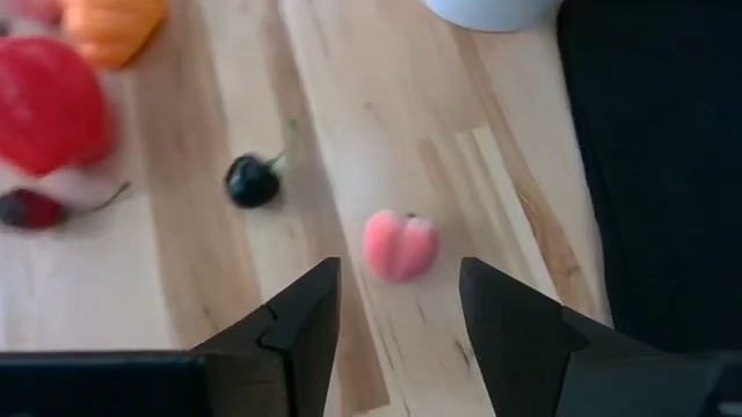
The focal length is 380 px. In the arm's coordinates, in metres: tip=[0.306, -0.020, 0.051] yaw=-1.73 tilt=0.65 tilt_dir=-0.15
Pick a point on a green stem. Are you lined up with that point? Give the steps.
Green stem: pixel (277, 158)
Going straight down, the gripper lands at: (398, 295)
Gap right in the picture: about -0.058 m
Gap up in the picture: about 0.068 m
Picture right, in the arm's axes = (cos(yaw), sin(yaw)) = (cos(-1.73), sin(-1.73)) = (-0.159, -0.987)
Picture up, in the arm's axes = (-sin(yaw), cos(yaw)) = (0.987, -0.159)
Move = gap right * picture right + gap up * picture up = -0.058 * (-0.159, -0.987) + 0.068 * (0.987, -0.159) = (0.076, 0.046) m
Goal = tip + move = (0.306, -0.020) + (0.076, 0.046) = (0.382, 0.026) m
Length of the move = sqrt(0.076^2 + 0.046^2) = 0.089 m
Lined up (within 0.02 m)? 0.089 >= 0.02, so no
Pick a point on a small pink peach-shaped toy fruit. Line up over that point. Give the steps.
Small pink peach-shaped toy fruit: pixel (401, 244)
Going straight down, the gripper lands at: (398, 295)
Gap right in the picture: about 0.001 m
Gap up in the picture: about 0.018 m
Picture right, in the arm's axes = (cos(yaw), sin(yaw)) = (cos(-1.73), sin(-1.73)) = (-0.159, -0.987)
Picture up, in the arm's axes = (-sin(yaw), cos(yaw)) = (0.987, -0.159)
Move = gap right * picture right + gap up * picture up = 0.001 * (-0.159, -0.987) + 0.018 * (0.987, -0.159) = (0.018, -0.004) m
Goal = tip + move = (0.306, -0.020) + (0.018, -0.004) = (0.324, -0.024) m
Length of the move = sqrt(0.018^2 + (-0.004)^2) = 0.018 m
Lined up before moving (within 0.02 m)? 0.018 < 0.02, so yes
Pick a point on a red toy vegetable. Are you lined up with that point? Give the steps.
Red toy vegetable: pixel (48, 103)
Going straight down, the gripper lands at: (398, 295)
Gap right in the picture: about -0.145 m
Gap up in the picture: about 0.076 m
Picture right, in the arm's axes = (cos(yaw), sin(yaw)) = (cos(-1.73), sin(-1.73)) = (-0.159, -0.987)
Picture up, in the arm's axes = (-sin(yaw), cos(yaw)) = (0.987, -0.159)
Move = gap right * picture right + gap up * picture up = -0.145 * (-0.159, -0.987) + 0.076 * (0.987, -0.159) = (0.098, 0.131) m
Goal = tip + move = (0.306, -0.020) + (0.098, 0.131) = (0.404, 0.111) m
Length of the move = sqrt(0.098^2 + 0.131^2) = 0.164 m
Lined up (within 0.02 m)? 0.164 >= 0.02, so no
